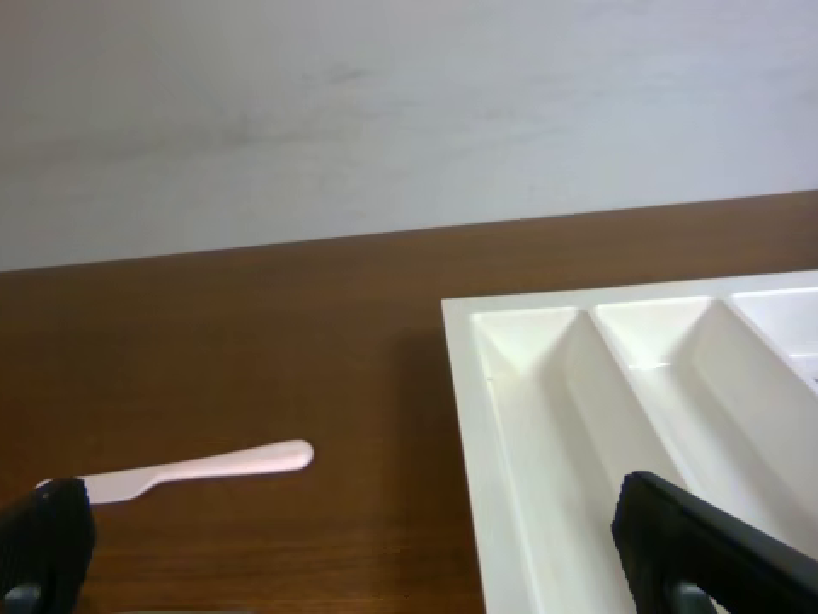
How far across, left or right, is the handle at column 278, row 457 from the jaws?
[A] 1.9 in right [B] 1.9 in left
B
how far forward along the approach axis is the handle at column 278, row 457 relative to the finger tips
[A] 7.4 in [B] 2.0 in [C] 3.0 in [D] 4.7 in
A
